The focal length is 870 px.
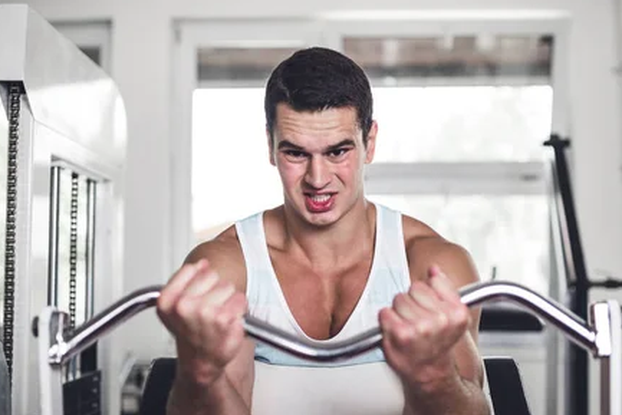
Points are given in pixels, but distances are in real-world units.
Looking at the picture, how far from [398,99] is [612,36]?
3.13 feet

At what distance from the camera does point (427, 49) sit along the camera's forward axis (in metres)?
3.91

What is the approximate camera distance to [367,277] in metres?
1.66

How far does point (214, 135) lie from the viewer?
394cm

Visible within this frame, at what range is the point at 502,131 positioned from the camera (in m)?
3.87

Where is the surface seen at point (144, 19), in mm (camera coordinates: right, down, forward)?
(-723, -817, 3819)

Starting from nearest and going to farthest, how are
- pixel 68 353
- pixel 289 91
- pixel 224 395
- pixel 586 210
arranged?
pixel 68 353 < pixel 224 395 < pixel 289 91 < pixel 586 210

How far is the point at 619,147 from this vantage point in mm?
3738

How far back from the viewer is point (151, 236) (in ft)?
12.3

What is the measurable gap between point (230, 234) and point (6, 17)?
0.61 meters

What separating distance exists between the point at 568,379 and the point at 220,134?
71.9 inches

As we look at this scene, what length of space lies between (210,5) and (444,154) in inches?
47.9

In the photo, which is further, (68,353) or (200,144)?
(200,144)

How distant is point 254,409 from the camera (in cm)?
147

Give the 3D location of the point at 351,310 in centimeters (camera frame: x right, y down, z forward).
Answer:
(7, 19, 161)

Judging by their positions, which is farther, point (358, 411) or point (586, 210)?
point (586, 210)

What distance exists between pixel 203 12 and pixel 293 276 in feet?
7.82

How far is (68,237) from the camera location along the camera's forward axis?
223 centimetres

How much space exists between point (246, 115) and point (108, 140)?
5.17 ft

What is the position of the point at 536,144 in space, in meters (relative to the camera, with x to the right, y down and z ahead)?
(1.00, -0.28, 3.87)

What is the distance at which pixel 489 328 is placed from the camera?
10.3ft

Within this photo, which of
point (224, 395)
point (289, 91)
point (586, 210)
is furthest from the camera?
point (586, 210)
